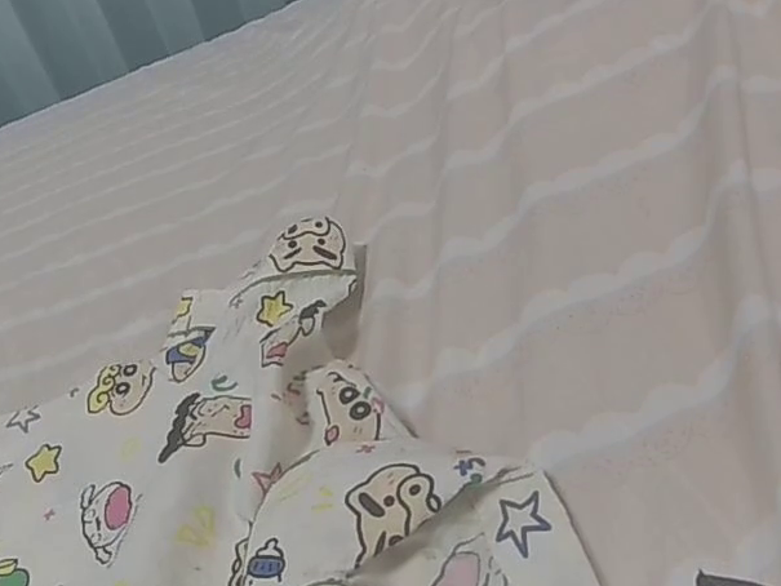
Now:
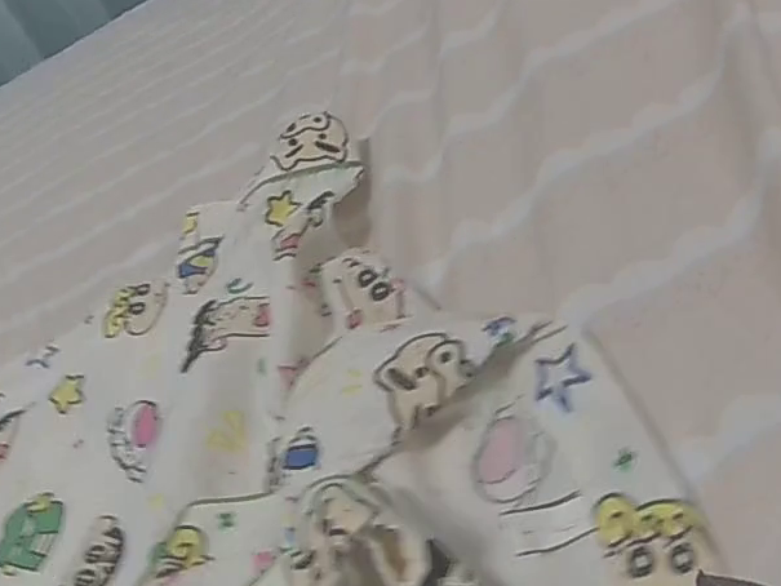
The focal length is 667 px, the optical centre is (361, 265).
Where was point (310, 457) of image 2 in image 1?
[275, 568]
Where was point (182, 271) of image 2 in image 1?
[170, 357]
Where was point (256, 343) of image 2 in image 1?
[234, 445]
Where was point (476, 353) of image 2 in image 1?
[445, 489]
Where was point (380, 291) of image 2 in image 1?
[360, 410]
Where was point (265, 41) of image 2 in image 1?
[276, 123]
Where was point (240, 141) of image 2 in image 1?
[241, 226]
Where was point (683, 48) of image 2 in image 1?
[677, 197]
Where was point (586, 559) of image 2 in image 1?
out of view
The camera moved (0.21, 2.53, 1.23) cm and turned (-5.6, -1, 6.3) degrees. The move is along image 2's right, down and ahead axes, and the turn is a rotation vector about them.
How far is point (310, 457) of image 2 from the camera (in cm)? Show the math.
In image 1: (275, 568)
Lens distortion: too large to triangulate
Depth ~ 25.8 cm
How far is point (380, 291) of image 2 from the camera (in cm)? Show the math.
In image 1: (360, 410)
Lens distortion: small
Corrected for the turn = (360, 410) rotated by (5.6, 1, -6.3) degrees = (384, 342)
Parallax in y = 342 - 291 = 51 px
Pixels from centre = 342 - 265 = 77 px
Depth = (focal length * move down - pixels from centre * move ahead) / parallax = (667 * 2.53 - 77 * 1.23) / 51 = (1687.51 - 94.71) / 51 = 1592.8 / 51 = 31.2 cm
